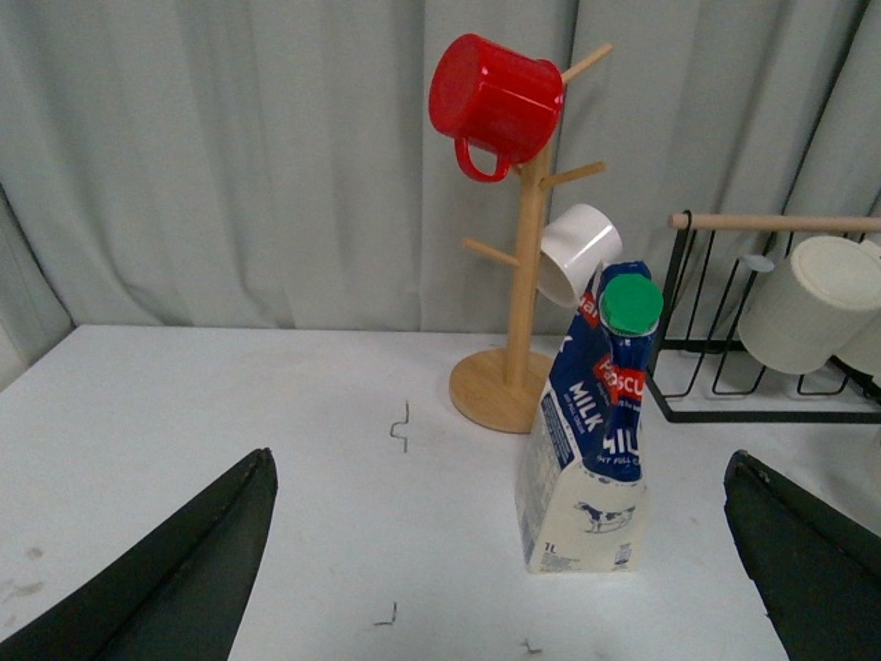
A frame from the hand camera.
how to center the jaws on the milk carton at (589, 455)? left or right, up or down, how much
I need it in inches. Leave out the unit. Count right and down as positive.
[3.0, 5.5]
The milk carton at (589, 455) — how far ahead of the fingertips along the approach axis, in inches? Leave out the unit.
6.2
